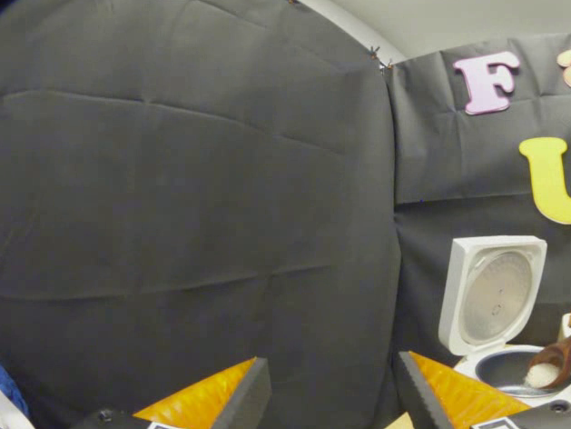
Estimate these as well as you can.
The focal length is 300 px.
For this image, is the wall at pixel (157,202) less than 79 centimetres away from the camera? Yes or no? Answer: Yes.
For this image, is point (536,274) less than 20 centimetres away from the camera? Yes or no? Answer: No.
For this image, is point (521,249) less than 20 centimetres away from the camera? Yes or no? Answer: No.
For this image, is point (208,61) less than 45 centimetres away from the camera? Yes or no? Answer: No.
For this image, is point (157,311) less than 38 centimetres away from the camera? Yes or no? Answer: No.
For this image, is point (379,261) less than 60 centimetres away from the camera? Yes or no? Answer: No.
